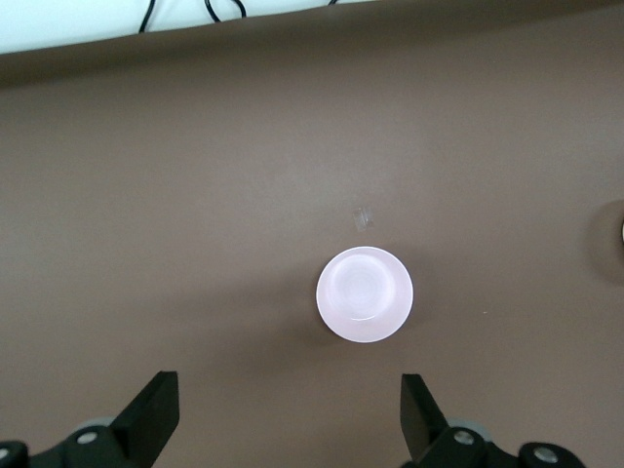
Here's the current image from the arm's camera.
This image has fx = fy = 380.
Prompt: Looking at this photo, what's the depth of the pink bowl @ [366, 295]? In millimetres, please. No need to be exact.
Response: 507

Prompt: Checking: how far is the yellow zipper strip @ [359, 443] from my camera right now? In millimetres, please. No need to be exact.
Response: Not in view.

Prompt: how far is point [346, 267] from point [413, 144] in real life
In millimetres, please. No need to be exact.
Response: 186

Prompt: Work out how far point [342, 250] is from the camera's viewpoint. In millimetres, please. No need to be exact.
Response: 505

